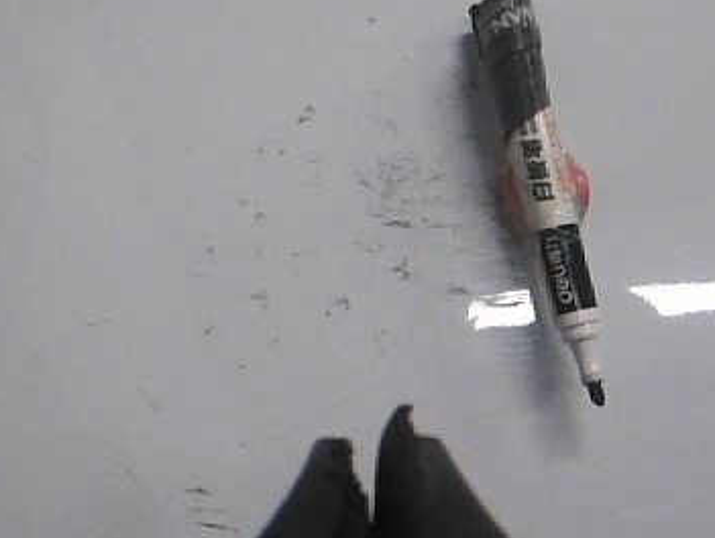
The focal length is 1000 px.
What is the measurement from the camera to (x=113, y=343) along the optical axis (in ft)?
1.165

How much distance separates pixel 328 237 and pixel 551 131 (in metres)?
0.085

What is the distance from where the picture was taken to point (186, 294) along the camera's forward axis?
35.5 centimetres

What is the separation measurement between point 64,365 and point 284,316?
0.261ft

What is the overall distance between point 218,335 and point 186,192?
5.2 centimetres

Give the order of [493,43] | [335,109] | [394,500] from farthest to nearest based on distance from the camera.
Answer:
[335,109]
[493,43]
[394,500]

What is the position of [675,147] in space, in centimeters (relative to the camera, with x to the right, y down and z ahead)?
(11.1, -4.2, 34.7)

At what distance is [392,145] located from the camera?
0.355 metres

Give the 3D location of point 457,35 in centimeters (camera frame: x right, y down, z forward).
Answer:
(3.6, -8.3, 35.7)

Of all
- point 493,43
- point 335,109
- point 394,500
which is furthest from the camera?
point 335,109

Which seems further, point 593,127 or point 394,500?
point 593,127

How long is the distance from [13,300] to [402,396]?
142mm

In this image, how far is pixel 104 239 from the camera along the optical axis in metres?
0.359

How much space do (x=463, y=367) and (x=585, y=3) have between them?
13.7cm

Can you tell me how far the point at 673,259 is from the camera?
0.343 m

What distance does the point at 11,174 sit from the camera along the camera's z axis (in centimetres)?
36.4

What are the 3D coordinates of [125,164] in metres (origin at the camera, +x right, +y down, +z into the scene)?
(-0.083, -0.038, 0.362)

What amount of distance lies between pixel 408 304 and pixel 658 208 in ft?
0.305

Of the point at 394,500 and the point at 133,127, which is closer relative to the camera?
the point at 394,500

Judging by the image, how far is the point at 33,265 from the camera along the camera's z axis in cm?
36.0

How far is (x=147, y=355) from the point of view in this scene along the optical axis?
354 millimetres

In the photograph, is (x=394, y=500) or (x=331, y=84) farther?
(x=331, y=84)

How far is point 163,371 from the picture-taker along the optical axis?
35.3cm
